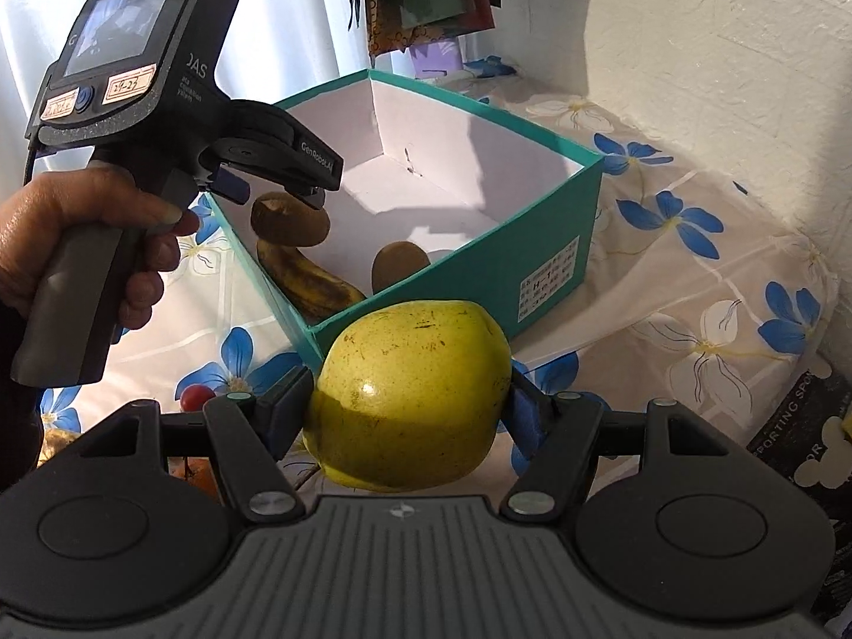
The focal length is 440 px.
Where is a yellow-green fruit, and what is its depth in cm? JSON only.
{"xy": [404, 408], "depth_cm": 10.3}
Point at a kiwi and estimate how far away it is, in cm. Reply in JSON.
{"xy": [398, 261], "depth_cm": 31.5}
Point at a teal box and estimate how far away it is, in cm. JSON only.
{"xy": [450, 173], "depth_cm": 41.4}
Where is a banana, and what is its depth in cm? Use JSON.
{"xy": [309, 288], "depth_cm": 32.2}
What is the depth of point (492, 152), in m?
0.344
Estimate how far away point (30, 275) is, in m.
0.115
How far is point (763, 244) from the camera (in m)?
0.311
